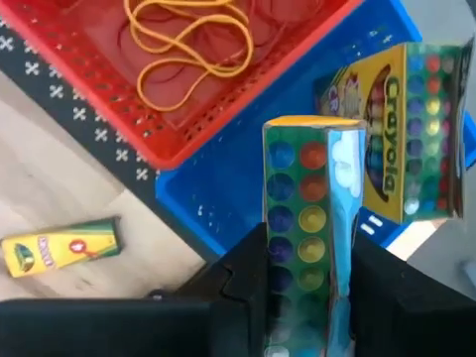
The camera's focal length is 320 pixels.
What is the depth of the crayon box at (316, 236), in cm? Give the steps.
True size ≈ 2.2 cm
Opposite edges: (267, 236), (352, 236)
Size in pixels = 352 − 267 = 85 px
Depth = focal length × true size / size in pixels = 320 × 2.2 / 85 = 8.3 cm
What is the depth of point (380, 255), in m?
0.080
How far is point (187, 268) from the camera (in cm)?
35.4
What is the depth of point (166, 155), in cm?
14.7
